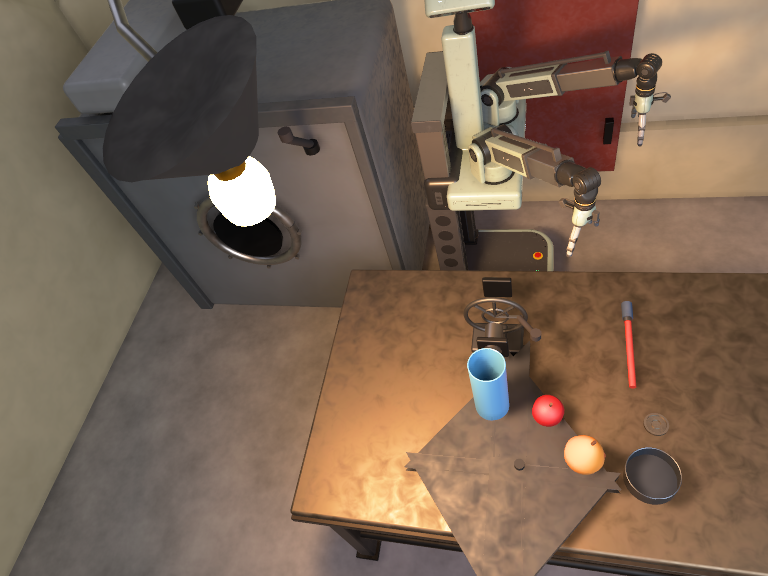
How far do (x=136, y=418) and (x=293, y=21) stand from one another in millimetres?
2226

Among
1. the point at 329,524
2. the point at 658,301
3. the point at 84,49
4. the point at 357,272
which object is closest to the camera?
the point at 329,524

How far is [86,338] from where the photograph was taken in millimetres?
3229

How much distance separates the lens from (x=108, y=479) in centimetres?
297.4

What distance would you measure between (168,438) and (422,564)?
4.918 ft

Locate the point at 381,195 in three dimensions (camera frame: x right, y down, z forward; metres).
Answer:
(-0.010, -0.373, 2.301)

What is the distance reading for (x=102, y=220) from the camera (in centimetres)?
333.0

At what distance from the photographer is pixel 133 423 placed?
10.317 feet

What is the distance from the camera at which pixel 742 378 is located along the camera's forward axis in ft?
5.903

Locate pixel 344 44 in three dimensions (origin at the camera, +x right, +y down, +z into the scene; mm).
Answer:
(-154, -950, 2225)

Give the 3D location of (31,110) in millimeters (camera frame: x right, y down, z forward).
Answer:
(-1766, -889, 2858)

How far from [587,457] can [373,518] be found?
2.223 ft

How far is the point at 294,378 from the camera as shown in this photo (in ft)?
10.152

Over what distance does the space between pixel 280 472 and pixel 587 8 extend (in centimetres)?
253.9

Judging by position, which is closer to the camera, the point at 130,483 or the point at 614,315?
the point at 614,315

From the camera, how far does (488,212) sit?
11.469ft

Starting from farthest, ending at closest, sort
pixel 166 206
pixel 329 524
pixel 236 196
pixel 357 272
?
1. pixel 166 206
2. pixel 357 272
3. pixel 329 524
4. pixel 236 196

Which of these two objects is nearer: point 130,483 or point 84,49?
point 130,483

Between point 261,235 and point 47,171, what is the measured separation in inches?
51.30

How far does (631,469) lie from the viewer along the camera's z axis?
1709 millimetres

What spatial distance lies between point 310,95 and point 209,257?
3.822 feet

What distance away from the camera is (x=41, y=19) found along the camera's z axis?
290.5 centimetres

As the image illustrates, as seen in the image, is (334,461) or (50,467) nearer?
(334,461)
